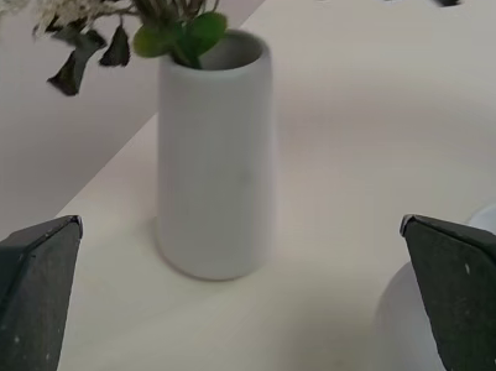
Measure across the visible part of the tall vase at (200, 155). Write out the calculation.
True size ≈ 6.5 cm
Endpoints: (158, 155), (275, 155)
Size in the image = 275 - 158 = 117 px
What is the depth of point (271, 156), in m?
0.27
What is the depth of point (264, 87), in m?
0.24
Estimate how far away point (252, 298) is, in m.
0.29
